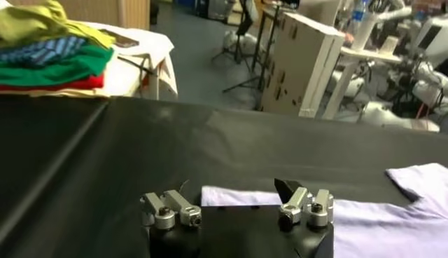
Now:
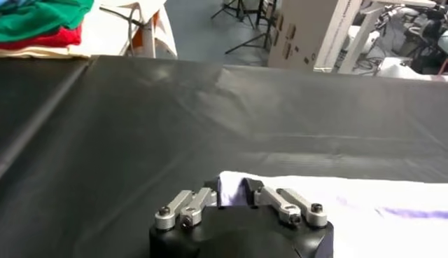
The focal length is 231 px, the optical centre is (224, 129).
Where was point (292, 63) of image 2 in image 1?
[281, 104]
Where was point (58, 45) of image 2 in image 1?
[86, 88]
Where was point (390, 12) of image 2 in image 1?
[369, 63]
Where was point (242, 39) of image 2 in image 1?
[239, 80]
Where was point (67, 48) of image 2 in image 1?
[93, 90]
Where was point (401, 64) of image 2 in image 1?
[382, 108]
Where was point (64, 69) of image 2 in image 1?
[89, 106]
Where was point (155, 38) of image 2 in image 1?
[159, 80]
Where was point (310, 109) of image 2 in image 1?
[279, 145]
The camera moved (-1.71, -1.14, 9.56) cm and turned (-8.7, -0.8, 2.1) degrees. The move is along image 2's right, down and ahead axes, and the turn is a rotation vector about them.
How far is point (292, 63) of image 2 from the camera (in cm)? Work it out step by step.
Same point in image 1: (281, 104)
Lens distortion: small
Corrected for the turn = (281, 104) rotated by (8.7, 0.8, -2.1) degrees = (285, 65)
Disparity in x = 285 - 292 = -7 px, too small to triangulate
Depth ≈ 144.9 cm
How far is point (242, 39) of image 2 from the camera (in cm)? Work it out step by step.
Same point in image 1: (239, 80)
Lens distortion: small
Corrected for the turn = (239, 80) rotated by (8.7, 0.8, -2.1) degrees = (240, 41)
Disparity in x = 240 - 242 = -2 px, too small to triangulate
Depth ≈ 254.7 cm
